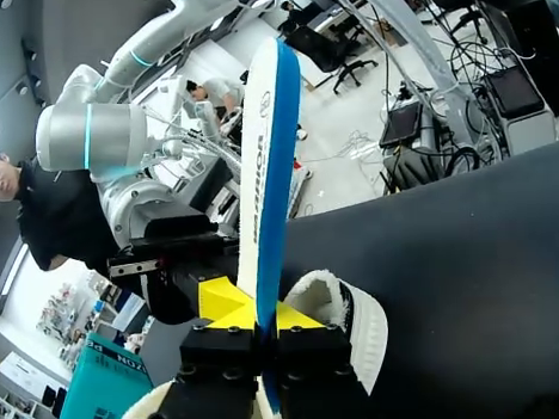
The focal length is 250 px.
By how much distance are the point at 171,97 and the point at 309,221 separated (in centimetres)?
127.8

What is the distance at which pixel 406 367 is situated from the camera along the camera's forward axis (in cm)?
12.5

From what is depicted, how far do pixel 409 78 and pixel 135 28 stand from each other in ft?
15.068

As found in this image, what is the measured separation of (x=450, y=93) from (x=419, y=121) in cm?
19.0

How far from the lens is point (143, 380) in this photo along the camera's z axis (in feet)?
1.142

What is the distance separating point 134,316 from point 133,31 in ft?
14.946

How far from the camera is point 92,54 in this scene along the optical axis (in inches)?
105.32

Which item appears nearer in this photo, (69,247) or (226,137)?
(69,247)

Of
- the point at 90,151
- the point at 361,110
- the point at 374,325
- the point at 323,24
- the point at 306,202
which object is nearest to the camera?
the point at 374,325

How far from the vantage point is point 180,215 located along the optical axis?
207 millimetres

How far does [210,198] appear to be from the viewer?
4.290 ft

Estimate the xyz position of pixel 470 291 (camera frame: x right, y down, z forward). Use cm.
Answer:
(12.4, 5.2, 12.2)

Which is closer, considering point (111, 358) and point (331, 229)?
point (331, 229)

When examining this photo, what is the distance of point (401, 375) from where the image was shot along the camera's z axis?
123 millimetres

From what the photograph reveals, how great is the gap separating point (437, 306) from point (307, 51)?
3.013 m

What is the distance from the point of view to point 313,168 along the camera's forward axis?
2.178 metres

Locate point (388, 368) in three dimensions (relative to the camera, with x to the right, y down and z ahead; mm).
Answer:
(75, 106, 133)

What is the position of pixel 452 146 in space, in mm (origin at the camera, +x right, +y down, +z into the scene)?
(761, -279, 898)

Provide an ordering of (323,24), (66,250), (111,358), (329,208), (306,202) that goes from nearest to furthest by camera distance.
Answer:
(111,358), (66,250), (329,208), (306,202), (323,24)

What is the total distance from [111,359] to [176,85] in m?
1.321

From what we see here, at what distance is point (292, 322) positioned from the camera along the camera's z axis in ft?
0.299

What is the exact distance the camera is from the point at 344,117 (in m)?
2.341

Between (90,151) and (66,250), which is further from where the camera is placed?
(66,250)
